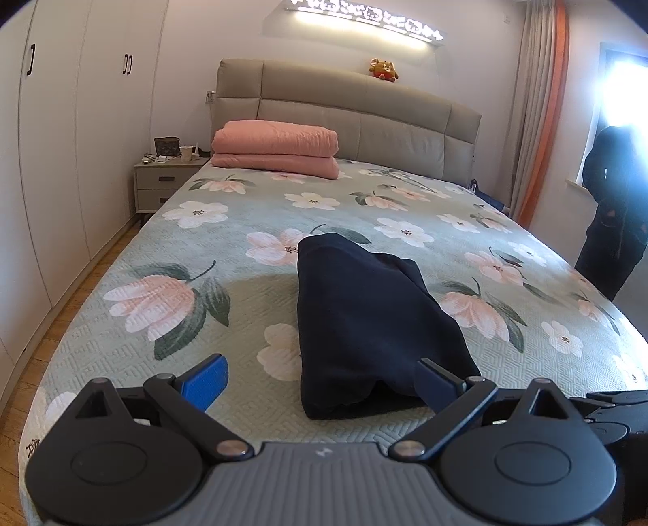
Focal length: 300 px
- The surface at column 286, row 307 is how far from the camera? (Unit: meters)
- The distance from the camera to the surface at column 286, row 307 is 0.46 meters.
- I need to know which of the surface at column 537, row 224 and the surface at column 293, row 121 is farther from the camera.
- When the surface at column 537, row 224 and the surface at column 293, row 121 are compared by camera distance, the farther is the surface at column 537, row 224.
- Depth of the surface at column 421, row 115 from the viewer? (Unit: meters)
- The distance between the lens and the surface at column 421, row 115 is 1.76 meters.
